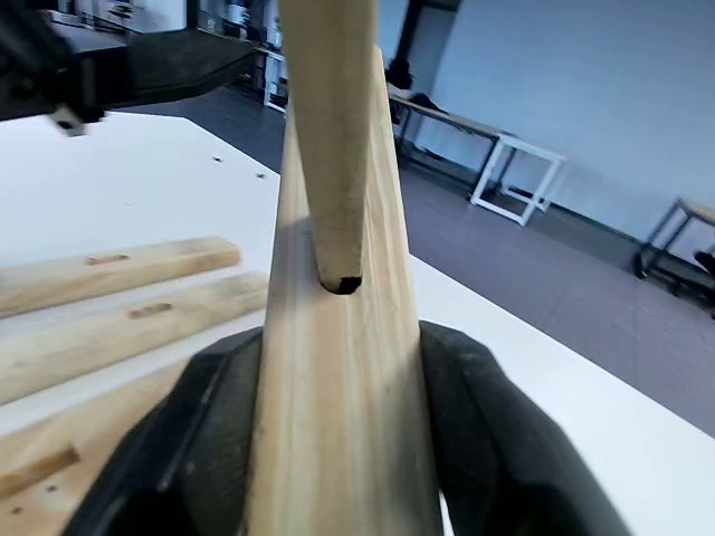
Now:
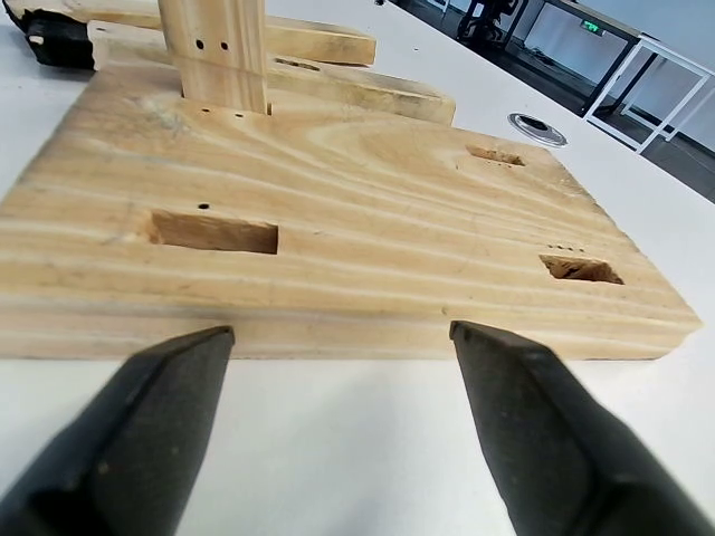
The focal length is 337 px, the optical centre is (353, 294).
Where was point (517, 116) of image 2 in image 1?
hidden
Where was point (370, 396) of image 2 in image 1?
out of view
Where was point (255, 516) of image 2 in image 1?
out of view
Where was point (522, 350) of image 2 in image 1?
on the gripper
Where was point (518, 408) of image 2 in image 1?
on the gripper
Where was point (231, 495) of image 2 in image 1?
out of view
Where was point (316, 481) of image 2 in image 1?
out of view
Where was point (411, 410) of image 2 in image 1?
out of view
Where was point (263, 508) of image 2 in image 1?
out of view
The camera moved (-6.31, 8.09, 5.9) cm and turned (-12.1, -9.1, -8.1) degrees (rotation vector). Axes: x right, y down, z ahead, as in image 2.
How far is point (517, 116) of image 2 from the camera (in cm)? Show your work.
In image 1: hidden, so can't triangulate
Depth ≈ 36.4 cm
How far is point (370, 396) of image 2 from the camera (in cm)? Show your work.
In image 1: out of view, so can't triangulate
Depth ≈ 12.2 cm
